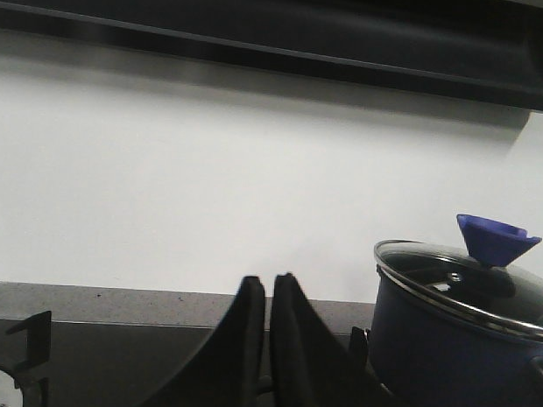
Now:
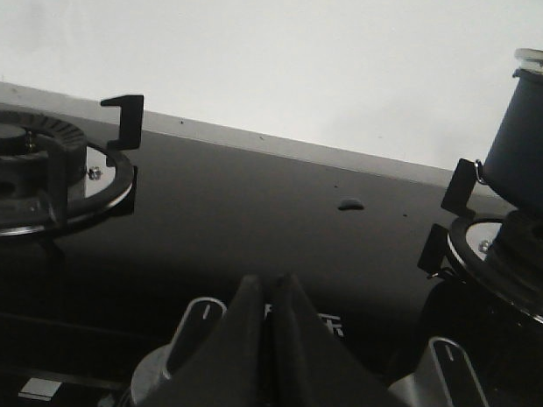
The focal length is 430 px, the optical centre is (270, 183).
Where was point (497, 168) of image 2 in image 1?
[376, 354]
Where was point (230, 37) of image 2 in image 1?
[141, 211]
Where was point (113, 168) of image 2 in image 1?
[20, 393]
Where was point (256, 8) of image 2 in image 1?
[163, 185]
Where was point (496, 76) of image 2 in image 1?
[382, 219]
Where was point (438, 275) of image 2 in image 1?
out of view
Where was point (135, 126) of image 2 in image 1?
[43, 340]
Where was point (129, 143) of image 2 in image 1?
[38, 360]
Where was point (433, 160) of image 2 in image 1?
[343, 295]
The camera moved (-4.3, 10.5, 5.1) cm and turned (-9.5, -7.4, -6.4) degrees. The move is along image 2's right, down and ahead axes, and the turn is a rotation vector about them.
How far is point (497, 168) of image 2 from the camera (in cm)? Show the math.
Same point in image 1: (376, 354)
Lens distortion: small
Without the rotation = (376, 354) rotated by (9.5, 7.4, 6.4) degrees = (414, 294)
Parallax in y = 294 - 168 = 126 px
Pixels from centre = 294 - 183 = 111 px
Depth = (focal length * move down - pixels from centre * move ahead) / parallax = (430 * 10.5 - 111 * 5.1) / 126 = (4515 - 566.1) / 126 = 3948.9 / 126 = 31.3 cm
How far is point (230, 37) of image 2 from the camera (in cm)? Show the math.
Same point in image 1: (141, 211)
Lens distortion: small
Without the rotation = (141, 211) rotated by (9.5, 7.4, 6.4) degrees = (201, 129)
Parallax in y = 129 - 37 = 92 px
Pixels from centre = 129 - 183 = -54 px
Depth = (focal length * move down - pixels from centre * move ahead) / parallax = (430 * 10.5 - (-54) * 5.1) / 92 = (4515 - (-275.4)) / 92 = 4790.4 / 92 = 52.1 cm
